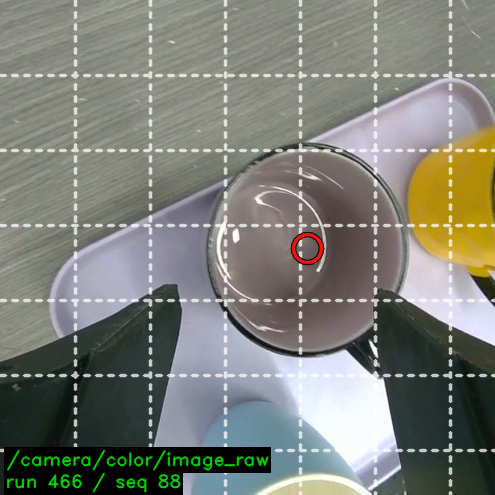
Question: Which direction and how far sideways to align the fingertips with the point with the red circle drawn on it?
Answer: Right 1.8 centimetres.

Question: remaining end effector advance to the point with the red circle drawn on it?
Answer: Roughly 7.7 centimetres.

